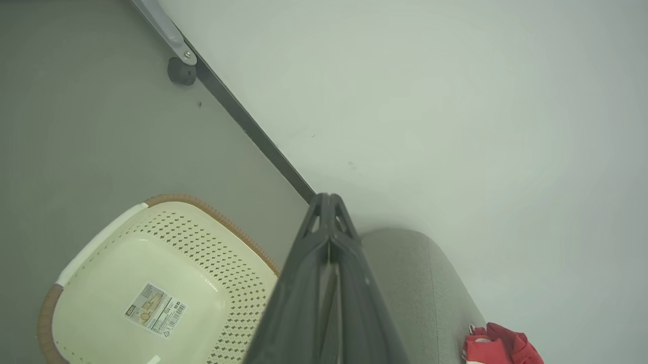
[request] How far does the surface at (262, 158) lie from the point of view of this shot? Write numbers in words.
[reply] Seventy-four centimetres
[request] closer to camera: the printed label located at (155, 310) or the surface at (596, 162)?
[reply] The printed label located at (155, 310)
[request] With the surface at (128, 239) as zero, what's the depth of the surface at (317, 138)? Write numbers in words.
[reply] Twenty-eight centimetres
